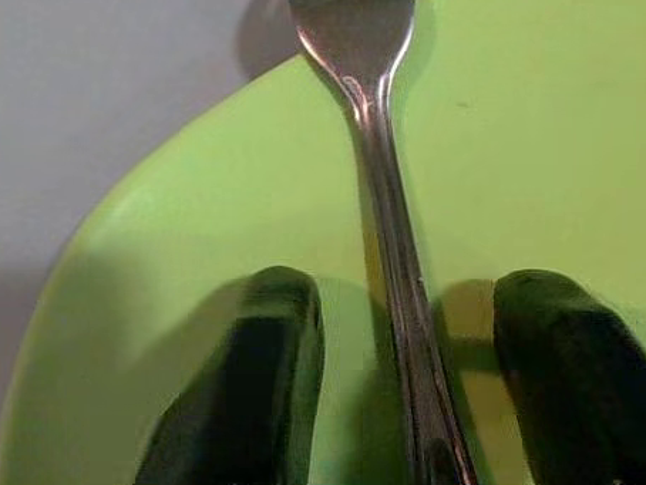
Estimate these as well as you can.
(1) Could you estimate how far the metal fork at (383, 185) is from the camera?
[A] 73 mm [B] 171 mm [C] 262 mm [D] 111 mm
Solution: D
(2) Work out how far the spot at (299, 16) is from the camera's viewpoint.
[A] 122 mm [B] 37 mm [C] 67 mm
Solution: A
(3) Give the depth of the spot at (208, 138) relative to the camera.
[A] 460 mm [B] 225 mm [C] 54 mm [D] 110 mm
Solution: D
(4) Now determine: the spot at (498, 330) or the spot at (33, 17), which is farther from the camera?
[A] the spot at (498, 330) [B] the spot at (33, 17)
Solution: B
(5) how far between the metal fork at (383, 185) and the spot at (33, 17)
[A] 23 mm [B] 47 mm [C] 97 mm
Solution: C
